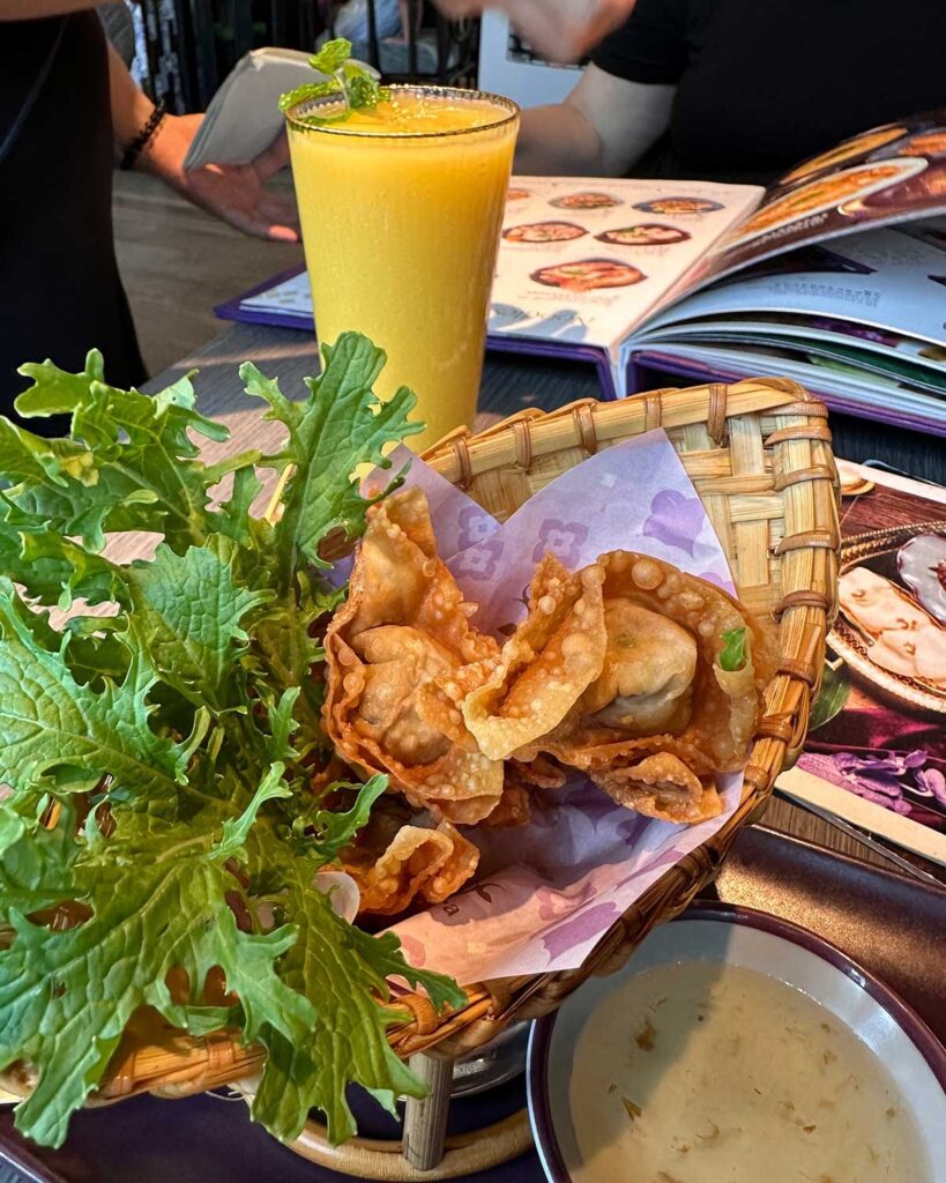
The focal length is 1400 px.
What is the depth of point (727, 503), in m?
0.408
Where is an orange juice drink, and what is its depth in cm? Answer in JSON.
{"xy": [408, 236], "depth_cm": 49.0}
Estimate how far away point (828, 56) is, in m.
0.851
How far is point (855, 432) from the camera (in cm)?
56.9
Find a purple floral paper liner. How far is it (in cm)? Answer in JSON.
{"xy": [580, 823], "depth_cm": 37.5}
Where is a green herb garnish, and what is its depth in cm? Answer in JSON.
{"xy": [337, 84], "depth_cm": 50.8}
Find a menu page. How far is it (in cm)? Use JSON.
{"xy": [601, 252], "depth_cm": 66.8}
